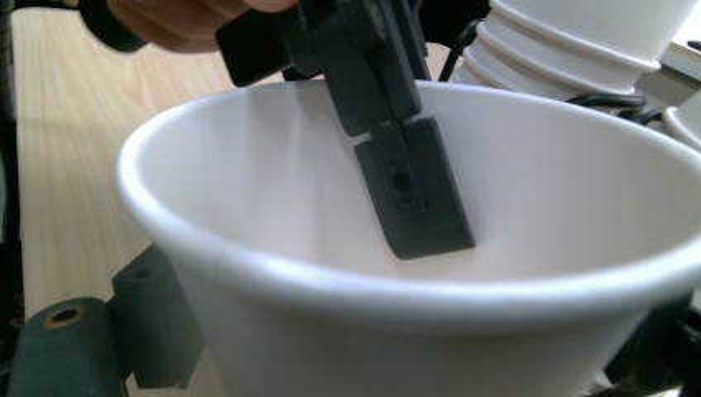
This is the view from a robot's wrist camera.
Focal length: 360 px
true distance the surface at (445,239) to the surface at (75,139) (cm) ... 24
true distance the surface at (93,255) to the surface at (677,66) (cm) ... 171
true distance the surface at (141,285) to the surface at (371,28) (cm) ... 7
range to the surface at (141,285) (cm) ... 6
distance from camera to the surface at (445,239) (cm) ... 10
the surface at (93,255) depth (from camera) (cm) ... 17
